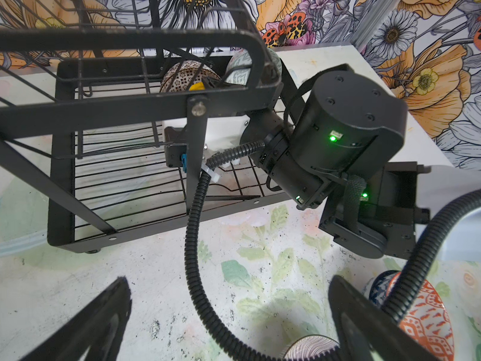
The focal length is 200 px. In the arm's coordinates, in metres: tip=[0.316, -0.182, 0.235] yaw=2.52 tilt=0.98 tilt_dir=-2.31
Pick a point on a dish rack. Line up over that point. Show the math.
Dish rack: at (124, 119)
Going straight down, the gripper lands at: (200, 292)
Error right in the image ≈ -0.055 m
Error up in the image ≈ 0.069 m
Image right, in the arm's axes = (cos(yaw), sin(yaw)) = (cos(2.52), sin(2.52)) = (-0.813, 0.582)
Image up, in the arm's axes = (-sin(yaw), cos(yaw)) = (-0.582, -0.813)
Move = error right * image right + error up * image up = -0.055 * (-0.813, 0.582) + 0.069 * (-0.582, -0.813) = (0.005, -0.088) m
Target = tip + move = (0.316, -0.182) + (0.005, -0.088) = (0.321, -0.270) m
Distance to move = sqrt(0.005^2 + (-0.088)^2) = 0.088 m
Lined up to begin with (within 0.02 m)? 0.088 >= 0.02, so no
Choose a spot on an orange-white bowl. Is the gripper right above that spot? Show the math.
Orange-white bowl: at (423, 319)
Going straight down, the gripper lands at: (200, 292)
Error right in the image ≈ 0.321 m
Error up in the image ≈ -0.033 m
Image right, in the arm's axes = (cos(yaw), sin(yaw)) = (cos(2.52), sin(2.52)) = (-0.813, 0.582)
Image up, in the arm's axes = (-sin(yaw), cos(yaw)) = (-0.582, -0.813)
Move = error right * image right + error up * image up = 0.321 * (-0.813, 0.582) + (-0.033) * (-0.582, -0.813) = (-0.242, 0.214) m
Target = tip + move = (0.316, -0.182) + (-0.242, 0.214) = (0.074, 0.032) m
Distance to move = sqrt((-0.242)^2 + 0.214^2) = 0.323 m
Lined up (within 0.02 m)? 0.323 >= 0.02, so no
